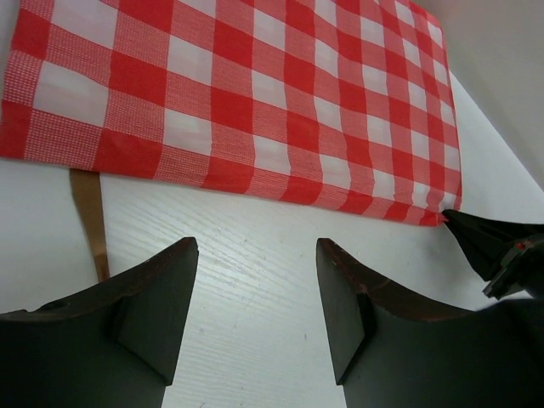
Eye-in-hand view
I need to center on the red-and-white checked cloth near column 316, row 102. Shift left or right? right
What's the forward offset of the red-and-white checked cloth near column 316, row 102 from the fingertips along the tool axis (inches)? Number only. 6.8
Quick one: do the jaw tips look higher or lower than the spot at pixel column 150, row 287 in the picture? higher
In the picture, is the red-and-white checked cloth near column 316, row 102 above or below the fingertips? above
